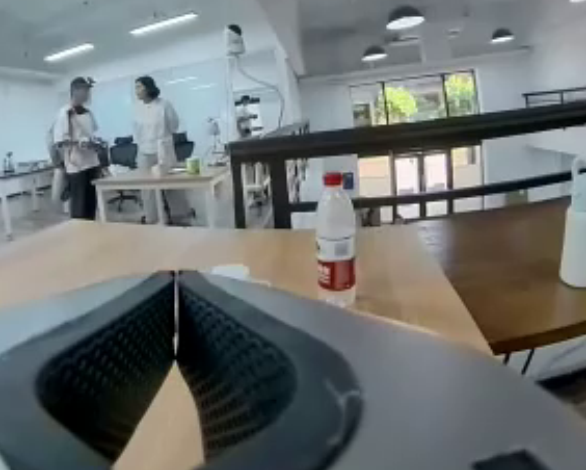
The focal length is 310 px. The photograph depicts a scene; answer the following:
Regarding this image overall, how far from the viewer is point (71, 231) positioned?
3.085 feet

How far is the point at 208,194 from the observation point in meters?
1.979

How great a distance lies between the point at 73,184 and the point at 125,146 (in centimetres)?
193.3

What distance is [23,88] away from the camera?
4322mm

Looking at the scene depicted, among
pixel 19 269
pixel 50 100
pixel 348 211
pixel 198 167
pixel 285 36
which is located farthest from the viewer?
pixel 50 100

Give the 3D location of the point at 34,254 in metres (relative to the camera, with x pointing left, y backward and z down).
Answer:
(0.715, -0.729, 0.111)

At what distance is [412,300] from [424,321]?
0.062m

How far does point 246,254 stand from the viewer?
2.648 feet

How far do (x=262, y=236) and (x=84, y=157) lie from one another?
2.478 meters

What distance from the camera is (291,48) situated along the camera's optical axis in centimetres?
439.5

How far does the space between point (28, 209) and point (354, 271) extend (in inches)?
217.03

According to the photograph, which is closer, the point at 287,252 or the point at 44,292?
the point at 44,292

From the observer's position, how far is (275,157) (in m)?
1.045

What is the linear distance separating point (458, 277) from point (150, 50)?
6.272m

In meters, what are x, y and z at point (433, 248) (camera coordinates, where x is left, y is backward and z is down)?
(-0.358, -0.859, 0.046)

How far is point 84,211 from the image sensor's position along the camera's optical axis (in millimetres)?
2610

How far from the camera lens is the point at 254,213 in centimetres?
376.9

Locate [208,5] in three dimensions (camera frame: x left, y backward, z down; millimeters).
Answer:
(1301, -4554, -4109)

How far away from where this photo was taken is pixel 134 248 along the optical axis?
834mm

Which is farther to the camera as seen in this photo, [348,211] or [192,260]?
[192,260]

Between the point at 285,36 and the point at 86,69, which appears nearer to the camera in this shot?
the point at 285,36

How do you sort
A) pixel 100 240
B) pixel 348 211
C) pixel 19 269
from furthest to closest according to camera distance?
pixel 100 240, pixel 19 269, pixel 348 211

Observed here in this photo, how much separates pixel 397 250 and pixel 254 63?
17.268ft
